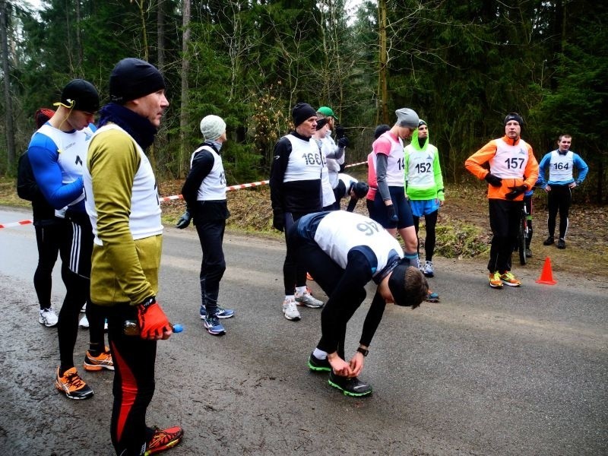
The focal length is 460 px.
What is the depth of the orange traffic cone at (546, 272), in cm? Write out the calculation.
Edge pixels: (547, 256), (547, 284)
Physical span ~ 40.1 cm
Span in pixels = 284 - 256 = 28 px
Distance = focal length * physical span / span in pixels = 460 * 40.1 / 28 = 658.8 cm
